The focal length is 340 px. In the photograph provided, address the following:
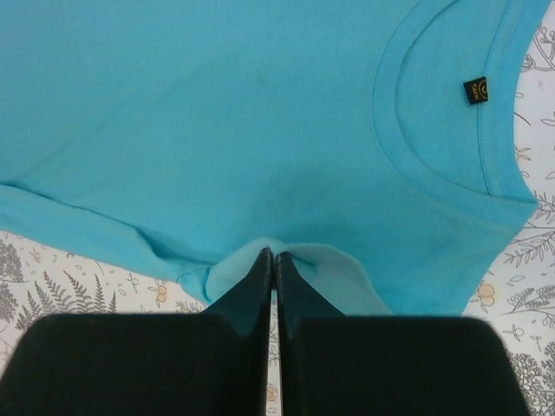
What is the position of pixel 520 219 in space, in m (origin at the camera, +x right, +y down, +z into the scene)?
(0.170, 0.006, 0.236)

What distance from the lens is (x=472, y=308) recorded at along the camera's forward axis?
0.252m

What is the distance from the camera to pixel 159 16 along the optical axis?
0.991ft

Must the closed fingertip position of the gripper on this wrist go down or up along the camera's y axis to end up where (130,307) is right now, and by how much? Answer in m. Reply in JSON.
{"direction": "down", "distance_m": 0.078}

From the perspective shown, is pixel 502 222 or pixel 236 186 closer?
pixel 502 222

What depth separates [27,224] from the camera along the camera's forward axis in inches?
14.76

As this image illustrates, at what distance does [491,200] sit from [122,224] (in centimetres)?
32.1

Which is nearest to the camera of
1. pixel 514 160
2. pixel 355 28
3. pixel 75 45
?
pixel 514 160

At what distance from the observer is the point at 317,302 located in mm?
87

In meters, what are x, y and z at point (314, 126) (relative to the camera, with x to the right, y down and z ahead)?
(0.029, -0.068, 0.271)

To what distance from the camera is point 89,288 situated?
0.358 m

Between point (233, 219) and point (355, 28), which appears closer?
point (355, 28)

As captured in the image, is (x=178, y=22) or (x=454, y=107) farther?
(x=178, y=22)

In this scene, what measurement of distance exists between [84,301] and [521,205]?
411mm

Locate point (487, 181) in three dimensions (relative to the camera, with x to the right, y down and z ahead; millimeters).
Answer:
(149, -21, 239)

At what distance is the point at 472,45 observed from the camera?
0.766 feet

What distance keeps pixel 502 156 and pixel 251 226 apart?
196 millimetres

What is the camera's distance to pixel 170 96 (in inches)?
12.07

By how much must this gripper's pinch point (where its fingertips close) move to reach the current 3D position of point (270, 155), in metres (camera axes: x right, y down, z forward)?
(-0.005, -0.066, 0.135)

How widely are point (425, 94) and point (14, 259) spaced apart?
0.456 meters

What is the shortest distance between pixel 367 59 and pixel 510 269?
7.32 inches

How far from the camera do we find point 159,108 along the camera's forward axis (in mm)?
311

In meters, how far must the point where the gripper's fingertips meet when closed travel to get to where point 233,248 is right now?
0.159

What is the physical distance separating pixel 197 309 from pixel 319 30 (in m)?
0.264

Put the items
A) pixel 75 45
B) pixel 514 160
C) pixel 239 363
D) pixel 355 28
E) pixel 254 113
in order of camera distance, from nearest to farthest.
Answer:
1. pixel 239 363
2. pixel 514 160
3. pixel 355 28
4. pixel 254 113
5. pixel 75 45

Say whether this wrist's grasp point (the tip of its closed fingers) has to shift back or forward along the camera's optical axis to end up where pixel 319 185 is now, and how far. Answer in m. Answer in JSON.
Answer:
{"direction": "forward", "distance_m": 0.125}

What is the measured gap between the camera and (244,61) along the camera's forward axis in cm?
28.3
